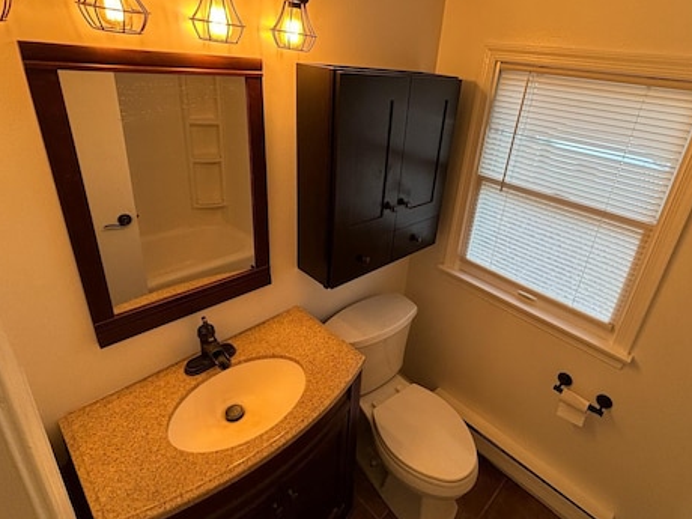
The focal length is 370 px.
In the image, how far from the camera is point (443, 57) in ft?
5.14

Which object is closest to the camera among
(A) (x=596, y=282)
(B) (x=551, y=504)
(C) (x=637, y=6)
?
(C) (x=637, y=6)

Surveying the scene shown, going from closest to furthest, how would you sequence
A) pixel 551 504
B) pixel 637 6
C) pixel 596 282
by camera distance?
pixel 637 6
pixel 596 282
pixel 551 504

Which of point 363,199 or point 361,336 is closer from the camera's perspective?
point 363,199

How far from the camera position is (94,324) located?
116 centimetres

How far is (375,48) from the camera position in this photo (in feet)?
4.51

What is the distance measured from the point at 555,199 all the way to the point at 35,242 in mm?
1676

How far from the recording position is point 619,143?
3.85 ft

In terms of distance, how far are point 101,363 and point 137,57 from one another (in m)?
0.87

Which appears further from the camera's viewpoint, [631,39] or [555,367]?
[555,367]

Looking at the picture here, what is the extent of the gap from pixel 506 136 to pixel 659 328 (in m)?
0.94

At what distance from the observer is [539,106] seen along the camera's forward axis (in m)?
1.34

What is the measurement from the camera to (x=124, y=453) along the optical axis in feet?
3.58

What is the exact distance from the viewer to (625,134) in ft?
3.78

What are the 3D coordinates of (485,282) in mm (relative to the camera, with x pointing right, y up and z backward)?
(696, -105, -1748)

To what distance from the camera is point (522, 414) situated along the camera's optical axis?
5.72ft

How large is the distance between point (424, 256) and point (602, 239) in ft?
2.83

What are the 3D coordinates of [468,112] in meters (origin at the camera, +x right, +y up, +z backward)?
(0.56, 0.66, -1.54)

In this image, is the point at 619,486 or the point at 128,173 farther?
the point at 619,486

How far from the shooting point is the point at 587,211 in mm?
1324

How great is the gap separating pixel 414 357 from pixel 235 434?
4.04 feet

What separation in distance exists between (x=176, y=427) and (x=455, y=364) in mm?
1350

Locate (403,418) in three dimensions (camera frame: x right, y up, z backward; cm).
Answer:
(27, -69, -166)
